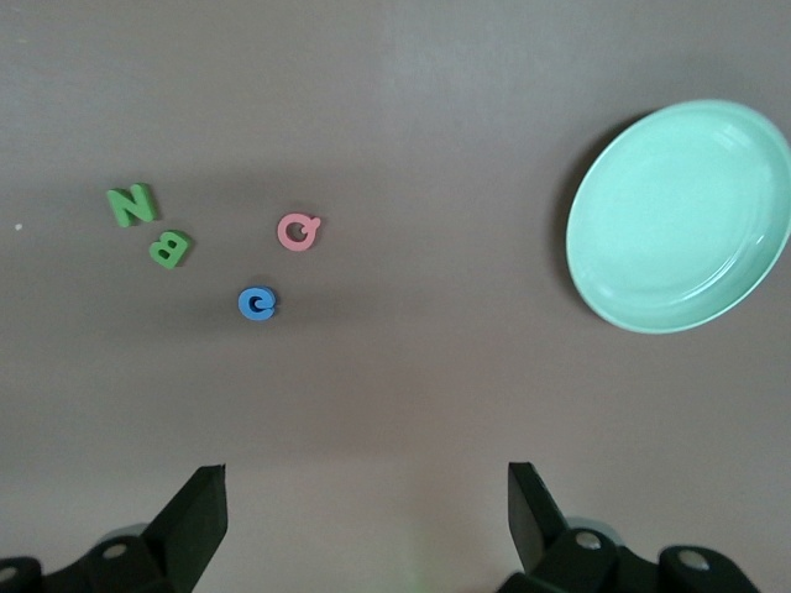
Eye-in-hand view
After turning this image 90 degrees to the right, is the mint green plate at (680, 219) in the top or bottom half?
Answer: Bottom
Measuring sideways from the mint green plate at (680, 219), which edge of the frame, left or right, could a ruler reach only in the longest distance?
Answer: Left
